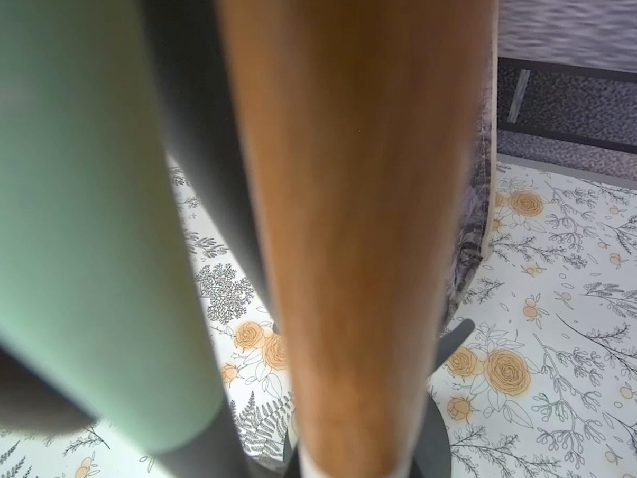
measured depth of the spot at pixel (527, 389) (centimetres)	31.2
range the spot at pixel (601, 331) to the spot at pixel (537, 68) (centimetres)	29.2
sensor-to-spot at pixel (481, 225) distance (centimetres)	36.1
